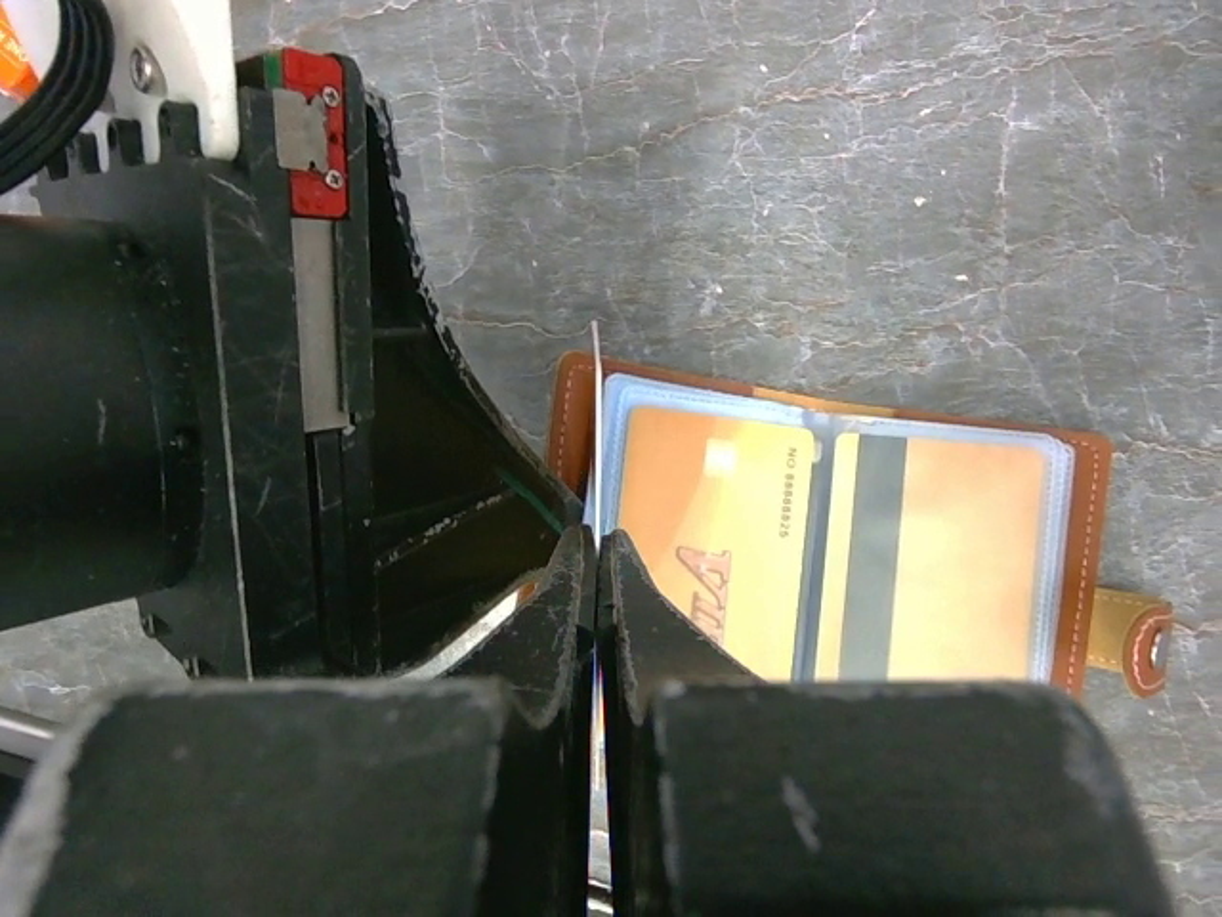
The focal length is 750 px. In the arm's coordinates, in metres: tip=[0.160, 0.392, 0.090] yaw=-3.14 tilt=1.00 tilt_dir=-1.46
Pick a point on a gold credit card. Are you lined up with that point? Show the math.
Gold credit card: pixel (715, 491)
Going straight down, the gripper lands at: (641, 546)
Error right in the image ≈ 0.022 m
Error up in the image ≈ 0.016 m
Image right, in the arm's axes = (cos(yaw), sin(yaw)) = (cos(-3.14), sin(-3.14)) = (-1.000, -0.002)
Image up, in the arm's axes = (-sin(yaw), cos(yaw)) = (0.002, -1.000)
Move = error right × image right + error up × image up = 0.022 × (-1.000, -0.002) + 0.016 × (0.002, -1.000) = (-0.022, -0.016) m
Goal = tip + move = (0.160, 0.392) + (-0.022, -0.016) = (0.138, 0.376) m
Distance to move = √((-0.022)² + (-0.016)²) = 0.027 m
Lined up (within 0.02 m)? 0.027 ≥ 0.02, so no
